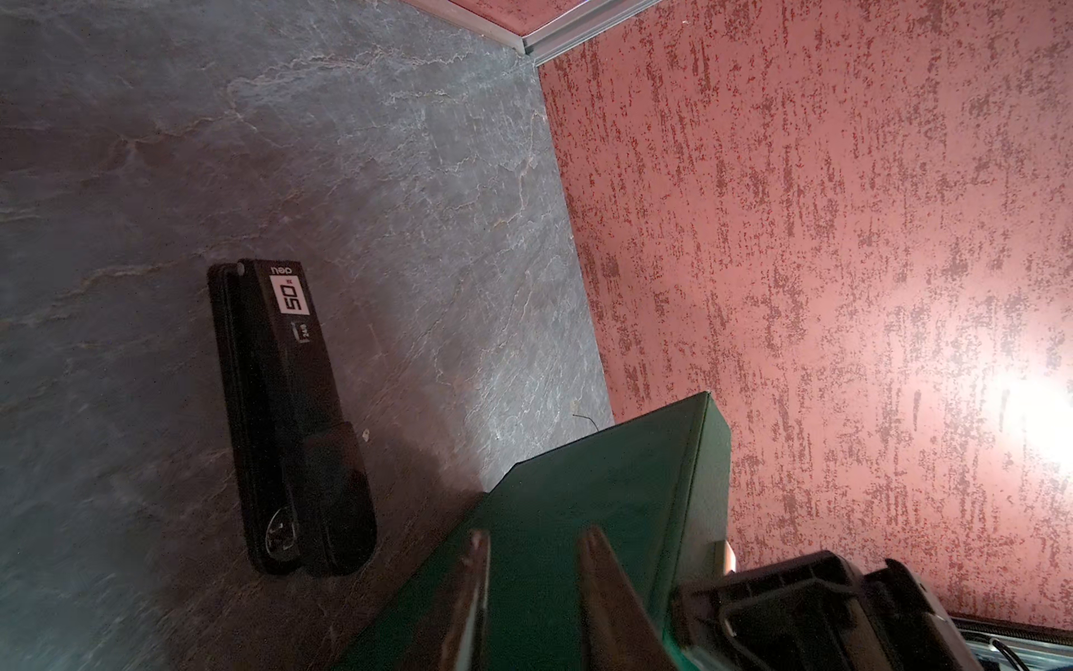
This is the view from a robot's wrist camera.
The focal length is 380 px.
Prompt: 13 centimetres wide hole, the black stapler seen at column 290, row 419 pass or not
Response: Yes.

